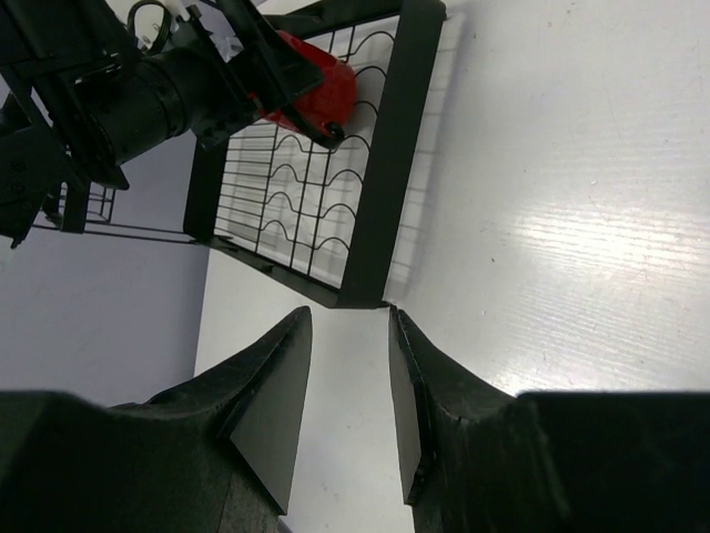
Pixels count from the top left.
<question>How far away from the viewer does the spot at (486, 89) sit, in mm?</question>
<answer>359 mm</answer>
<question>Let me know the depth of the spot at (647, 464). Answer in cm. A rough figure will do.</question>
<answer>3 cm</answer>
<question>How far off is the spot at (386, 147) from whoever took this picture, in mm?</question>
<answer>361 mm</answer>
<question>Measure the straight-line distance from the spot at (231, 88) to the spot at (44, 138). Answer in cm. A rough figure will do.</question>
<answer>13 cm</answer>
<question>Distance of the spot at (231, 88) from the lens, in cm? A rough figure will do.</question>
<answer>33 cm</answer>
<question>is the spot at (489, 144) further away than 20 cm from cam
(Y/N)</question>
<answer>Y</answer>
